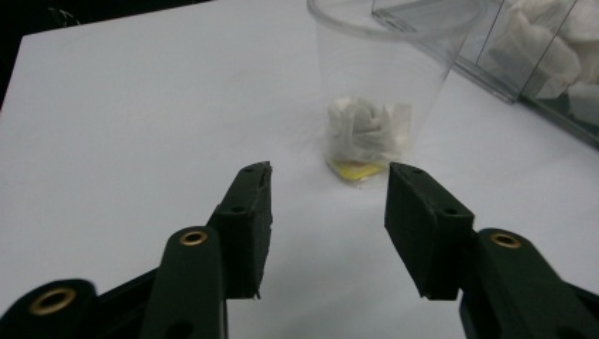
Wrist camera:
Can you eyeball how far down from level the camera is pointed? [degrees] 48
